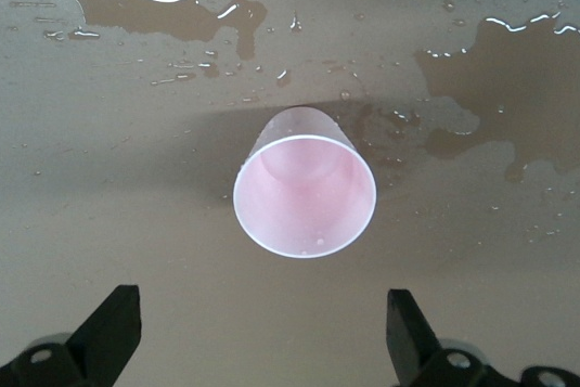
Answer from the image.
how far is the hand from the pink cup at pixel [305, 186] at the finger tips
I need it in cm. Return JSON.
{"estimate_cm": 15.0}
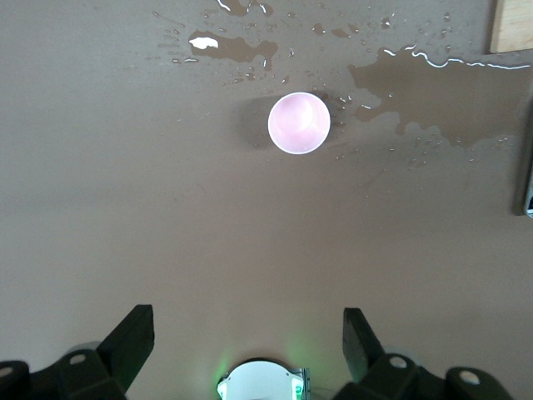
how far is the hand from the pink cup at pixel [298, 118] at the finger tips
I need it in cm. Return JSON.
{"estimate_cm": 35.9}
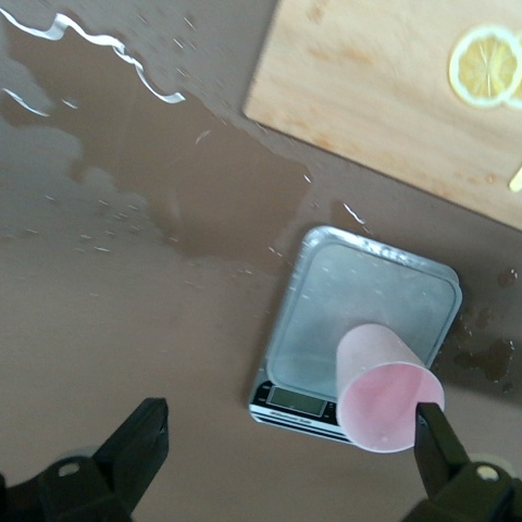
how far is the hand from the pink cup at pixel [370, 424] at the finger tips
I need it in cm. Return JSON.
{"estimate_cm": 15.0}
